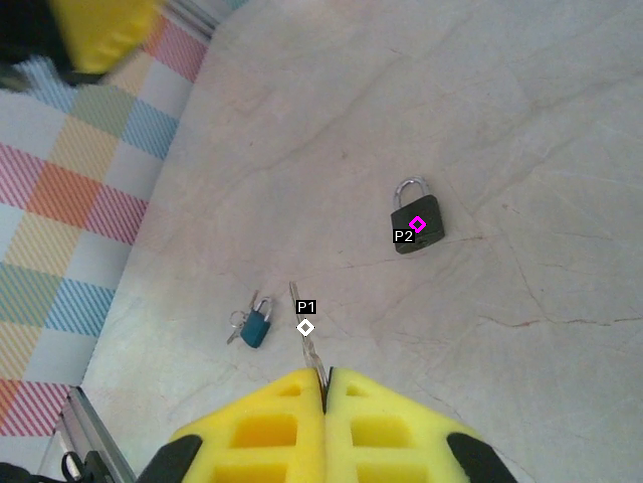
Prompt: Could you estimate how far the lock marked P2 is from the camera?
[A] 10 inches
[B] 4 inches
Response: [A] 10 inches

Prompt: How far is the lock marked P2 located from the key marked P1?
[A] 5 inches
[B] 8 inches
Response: [A] 5 inches

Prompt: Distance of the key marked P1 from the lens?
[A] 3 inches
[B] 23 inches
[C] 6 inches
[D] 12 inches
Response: [D] 12 inches

